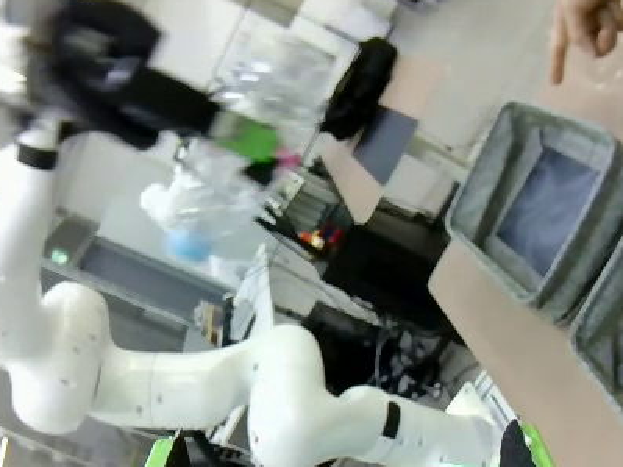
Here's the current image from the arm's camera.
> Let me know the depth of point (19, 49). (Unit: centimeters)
About 33.4 centimeters.
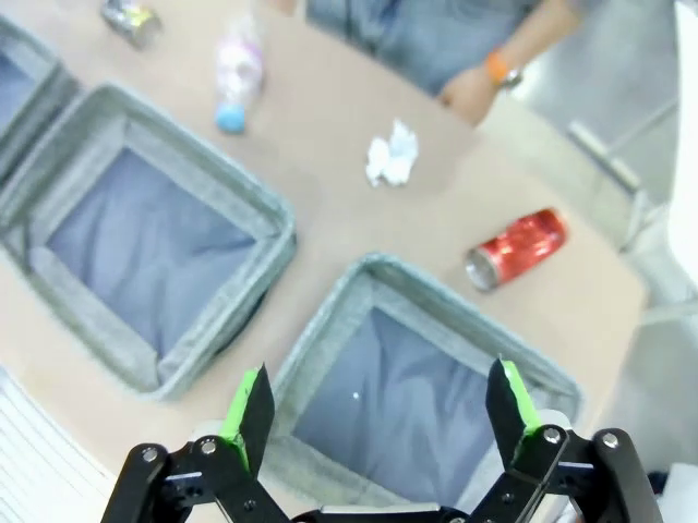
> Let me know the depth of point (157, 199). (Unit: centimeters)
About 39.8 centimeters.
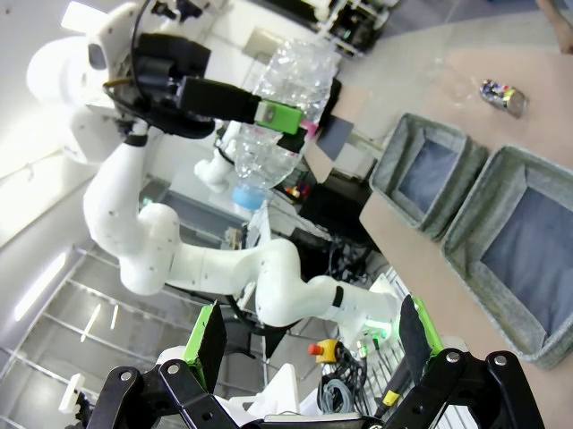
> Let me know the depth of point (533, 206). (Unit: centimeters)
About 42.1 centimeters.
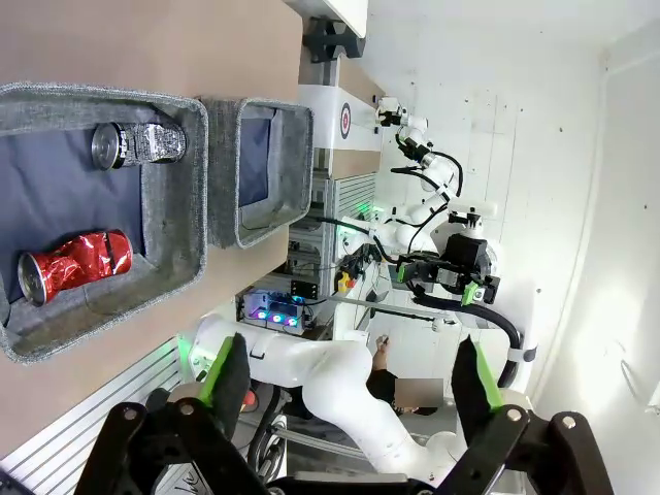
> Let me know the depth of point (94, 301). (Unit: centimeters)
About 40.2 centimeters.
